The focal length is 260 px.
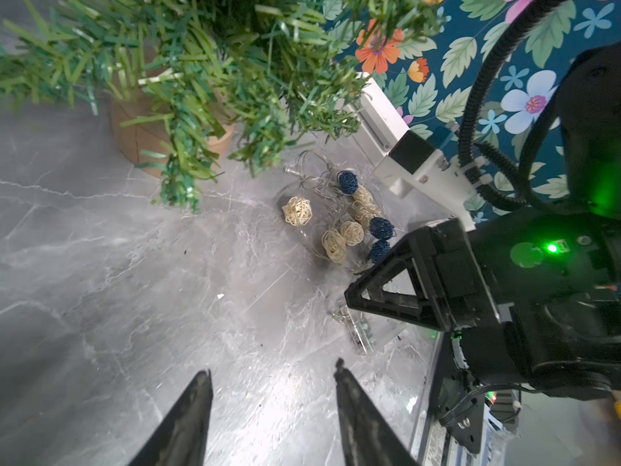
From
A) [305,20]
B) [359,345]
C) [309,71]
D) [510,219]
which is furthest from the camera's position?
[359,345]

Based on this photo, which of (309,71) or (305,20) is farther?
(309,71)

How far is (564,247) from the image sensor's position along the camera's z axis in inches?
6.50

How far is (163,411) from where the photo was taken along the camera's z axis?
16.6 cm

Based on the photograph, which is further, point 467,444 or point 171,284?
point 467,444

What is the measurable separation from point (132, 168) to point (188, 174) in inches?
6.16

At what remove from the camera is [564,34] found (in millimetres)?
421

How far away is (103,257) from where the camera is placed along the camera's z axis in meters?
0.179

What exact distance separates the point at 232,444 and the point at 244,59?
0.763 ft

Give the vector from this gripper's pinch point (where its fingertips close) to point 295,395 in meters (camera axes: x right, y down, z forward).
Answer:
(-0.002, 0.081, 0.131)

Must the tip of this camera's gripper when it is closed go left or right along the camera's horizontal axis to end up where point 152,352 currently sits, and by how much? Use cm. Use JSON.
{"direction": "left", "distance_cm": 10.3}

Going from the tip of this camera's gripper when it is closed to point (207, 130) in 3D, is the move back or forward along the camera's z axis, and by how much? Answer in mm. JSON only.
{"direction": "forward", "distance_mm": 29}

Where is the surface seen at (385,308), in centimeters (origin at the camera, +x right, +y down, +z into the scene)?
(5.6, 5.5, 20.9)

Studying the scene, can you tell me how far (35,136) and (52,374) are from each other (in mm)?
172

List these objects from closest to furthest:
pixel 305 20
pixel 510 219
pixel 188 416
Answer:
pixel 188 416 < pixel 305 20 < pixel 510 219

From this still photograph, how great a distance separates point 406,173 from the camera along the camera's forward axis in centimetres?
21.6

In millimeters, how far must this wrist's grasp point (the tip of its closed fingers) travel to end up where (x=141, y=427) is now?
134

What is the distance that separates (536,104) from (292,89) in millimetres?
497

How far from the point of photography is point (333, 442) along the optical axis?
228 mm

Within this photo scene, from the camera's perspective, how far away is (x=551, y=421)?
0.435 m

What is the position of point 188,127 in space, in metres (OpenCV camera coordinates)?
(-0.055, -0.045, 0.112)

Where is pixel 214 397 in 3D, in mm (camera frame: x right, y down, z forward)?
(-73, 116, 187)

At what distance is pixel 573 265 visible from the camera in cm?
16.5

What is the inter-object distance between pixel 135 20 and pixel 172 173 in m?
0.071

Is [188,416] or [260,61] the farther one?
[260,61]

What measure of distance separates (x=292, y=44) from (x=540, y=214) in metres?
0.169

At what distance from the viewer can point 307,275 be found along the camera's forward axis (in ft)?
0.940
